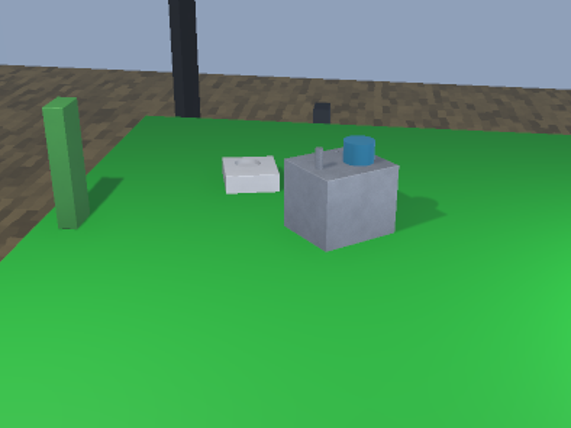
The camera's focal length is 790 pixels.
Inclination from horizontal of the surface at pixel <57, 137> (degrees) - 90 deg
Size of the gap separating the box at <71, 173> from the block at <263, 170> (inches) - 6.4 in
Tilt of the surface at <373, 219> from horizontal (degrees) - 90 deg
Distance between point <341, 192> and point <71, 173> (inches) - 11.2 in
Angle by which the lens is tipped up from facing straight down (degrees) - 67 deg
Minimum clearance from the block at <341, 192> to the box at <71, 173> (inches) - 8.7 in
